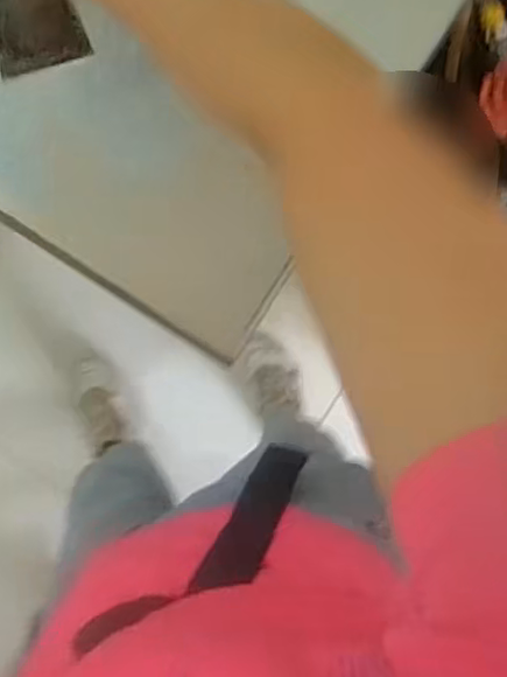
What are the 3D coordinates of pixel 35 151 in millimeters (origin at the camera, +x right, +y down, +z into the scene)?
(-171, -147, 547)

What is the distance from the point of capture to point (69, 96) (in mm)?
536

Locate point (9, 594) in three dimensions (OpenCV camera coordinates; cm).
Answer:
(-37.3, 38.7, 112.0)

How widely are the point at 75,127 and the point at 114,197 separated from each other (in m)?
0.063

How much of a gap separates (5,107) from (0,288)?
0.863 meters

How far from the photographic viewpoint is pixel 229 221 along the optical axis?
22.21 inches

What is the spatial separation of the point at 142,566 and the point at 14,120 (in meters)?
0.336

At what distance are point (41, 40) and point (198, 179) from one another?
15.7 centimetres

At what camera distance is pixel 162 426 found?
1278mm

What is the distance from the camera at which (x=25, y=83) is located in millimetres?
525

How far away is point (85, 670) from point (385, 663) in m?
0.143

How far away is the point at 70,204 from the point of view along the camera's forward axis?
567mm

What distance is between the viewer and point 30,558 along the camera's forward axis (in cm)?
116.5

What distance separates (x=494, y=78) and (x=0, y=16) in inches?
20.89

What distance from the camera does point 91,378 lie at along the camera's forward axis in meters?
1.324

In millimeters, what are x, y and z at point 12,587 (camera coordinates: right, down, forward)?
(-374, 381, 1133)

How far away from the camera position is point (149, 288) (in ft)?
1.929

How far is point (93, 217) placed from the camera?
572mm
